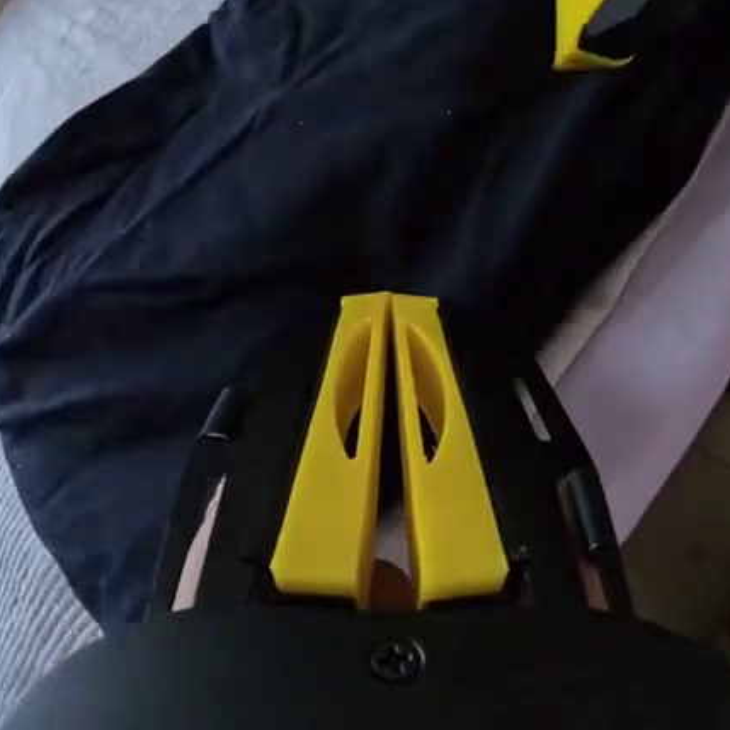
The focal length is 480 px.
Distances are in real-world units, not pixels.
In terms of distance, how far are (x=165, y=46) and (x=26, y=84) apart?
1.585ft

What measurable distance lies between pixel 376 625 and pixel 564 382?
139mm

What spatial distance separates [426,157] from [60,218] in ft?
0.842

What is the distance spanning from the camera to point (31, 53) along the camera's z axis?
0.677 meters

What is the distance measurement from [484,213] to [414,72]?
7.3 centimetres

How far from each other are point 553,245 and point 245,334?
0.129 meters

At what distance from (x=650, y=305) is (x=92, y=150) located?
1.137ft

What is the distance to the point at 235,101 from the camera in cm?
23.7

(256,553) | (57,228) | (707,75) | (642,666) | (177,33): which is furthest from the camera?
(177,33)

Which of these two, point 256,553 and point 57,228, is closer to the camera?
point 256,553

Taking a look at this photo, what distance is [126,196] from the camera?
26.0 centimetres

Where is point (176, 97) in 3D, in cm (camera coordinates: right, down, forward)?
(-12.9, -17.0, 27.1)

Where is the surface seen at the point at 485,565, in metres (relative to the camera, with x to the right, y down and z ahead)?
(0.017, 0.030, 0.067)

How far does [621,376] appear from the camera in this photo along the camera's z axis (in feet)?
0.540

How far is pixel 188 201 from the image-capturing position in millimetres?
227

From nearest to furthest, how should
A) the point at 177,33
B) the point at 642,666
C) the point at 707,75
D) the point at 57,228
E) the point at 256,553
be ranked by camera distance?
the point at 642,666 < the point at 256,553 < the point at 707,75 < the point at 57,228 < the point at 177,33

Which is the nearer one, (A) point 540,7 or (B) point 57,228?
(A) point 540,7

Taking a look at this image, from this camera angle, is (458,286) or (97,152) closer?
(458,286)

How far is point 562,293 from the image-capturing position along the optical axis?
0.527 feet

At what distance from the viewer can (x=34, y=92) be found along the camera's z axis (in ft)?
1.880

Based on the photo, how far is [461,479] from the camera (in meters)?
0.079

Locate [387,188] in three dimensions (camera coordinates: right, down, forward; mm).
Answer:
(8, -68, 175)

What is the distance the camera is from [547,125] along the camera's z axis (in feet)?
0.487
